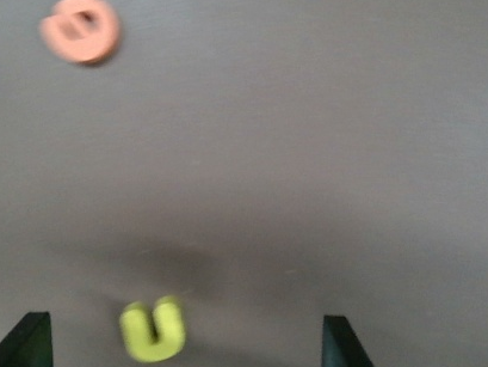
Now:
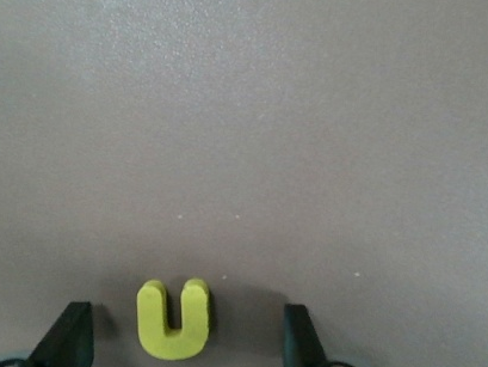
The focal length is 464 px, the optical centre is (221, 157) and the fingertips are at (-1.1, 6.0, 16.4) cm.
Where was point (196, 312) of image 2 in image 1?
[169, 323]
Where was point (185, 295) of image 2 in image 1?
[161, 312]
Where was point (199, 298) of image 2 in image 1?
[172, 311]
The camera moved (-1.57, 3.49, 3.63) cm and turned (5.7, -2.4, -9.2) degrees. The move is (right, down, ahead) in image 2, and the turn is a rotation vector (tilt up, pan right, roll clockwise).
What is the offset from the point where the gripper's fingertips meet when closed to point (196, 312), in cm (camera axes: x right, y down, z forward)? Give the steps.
Match in image 1: (169, 323)
Lens distortion: small
Without the rotation = (169, 323) rotated by (-5.7, 2.4, 9.2) degrees = (156, 366)
Disparity in y = 366 - 312 = 54 px
Pixels from centre = 366 - 157 = 209 px
Depth = (focal length * move down - pixels from centre * move ahead) / disparity = (464 * 3.49 - 209 * 3.63) / 54 = (1619.36 - 758.67) / 54 = 860.69 / 54 = 15.9 cm
Right of the camera = (x - centre x) * depth / focal length = (196 - 221) * 15.9 / 464 = -0.9 cm
Down from the camera = (y - centre y) * depth / focal length = (312 - 157) * 15.9 / 464 = 5.3 cm
Offset = (right, down, depth) - fingertips = (-0.9, 5.3, 15.9) - (-1.1, 6.0, 16.4) = (0.2, -0.7, -0.5) cm
Between the fingers? yes
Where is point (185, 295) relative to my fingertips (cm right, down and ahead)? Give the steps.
Match in image 1: (161, 312)
Lens distortion: small
Without the rotation = (161, 312) rotated by (-5.7, 2.4, 9.2) degrees = (150, 353)
Disparity in y = 353 - 295 = 58 px
Pixels from centre = 353 - 157 = 196 px
Depth = (focal length * move down - pixels from centre * move ahead) / disparity = (464 * 3.49 - 196 * 3.63) / 58 = (1619.36 - 711.48) / 58 = 907.88 / 58 = 15.7 cm
Right of the camera = (x - centre x) * depth / focal length = (185 - 221) * 15.7 / 464 = -1.2 cm
Down from the camera = (y - centre y) * depth / focal length = (295 - 157) * 15.7 / 464 = 4.7 cm
Offset = (right, down, depth) - fingertips = (-1.2, 4.7, 15.7) - (-1.1, 6.0, 16.4) = (-0.1, -1.3, -0.7) cm
Between the fingers? maybe
